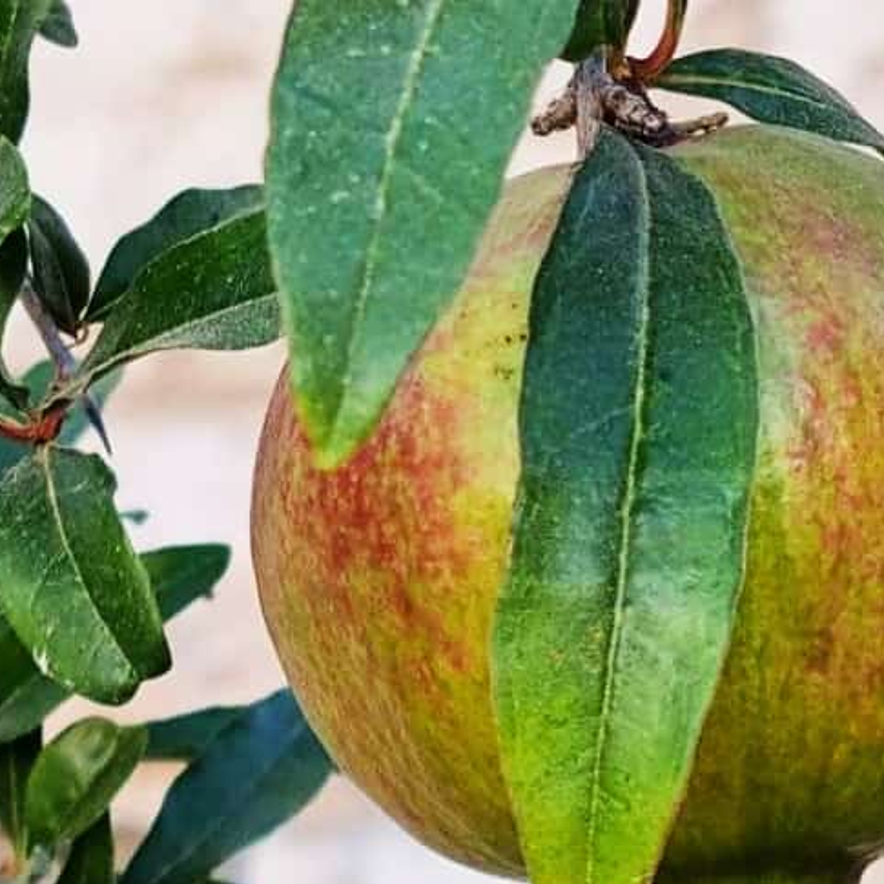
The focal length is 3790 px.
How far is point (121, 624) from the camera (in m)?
0.38
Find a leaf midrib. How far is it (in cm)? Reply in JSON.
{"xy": [626, 547], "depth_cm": 33.5}
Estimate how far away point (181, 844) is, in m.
0.48
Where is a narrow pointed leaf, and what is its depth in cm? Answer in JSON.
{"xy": [624, 534], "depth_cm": 33.5}
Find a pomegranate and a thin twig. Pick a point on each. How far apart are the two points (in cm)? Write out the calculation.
Pomegranate: at (830, 629), depth ≈ 35.1 cm
Thin twig: at (64, 359), depth ≈ 39.9 cm
Gap across the image ≈ 8.3 cm
Depth gap = 39.9 - 35.1 = 4.8 cm
Total distance = √(gap across the image² + depth gap²) = √(8.3² + 4.8²) = 9.6 cm
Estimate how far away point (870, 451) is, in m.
0.35
